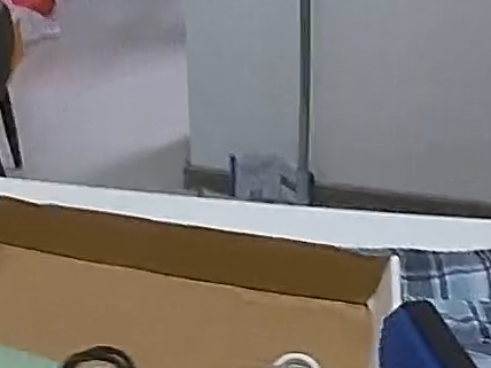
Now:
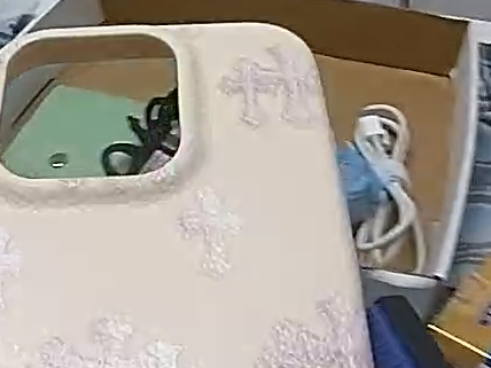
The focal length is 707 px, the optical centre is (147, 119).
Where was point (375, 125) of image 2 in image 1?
out of view
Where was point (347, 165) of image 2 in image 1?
out of view
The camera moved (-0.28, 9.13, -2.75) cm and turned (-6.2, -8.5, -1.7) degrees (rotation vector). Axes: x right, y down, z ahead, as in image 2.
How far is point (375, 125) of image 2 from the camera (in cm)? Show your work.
Same point in image 1: out of view, so can't triangulate
Depth by eye ≈ 33.5 cm
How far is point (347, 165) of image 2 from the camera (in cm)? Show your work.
Same point in image 1: out of view, so can't triangulate
Depth by eye ≈ 29.5 cm
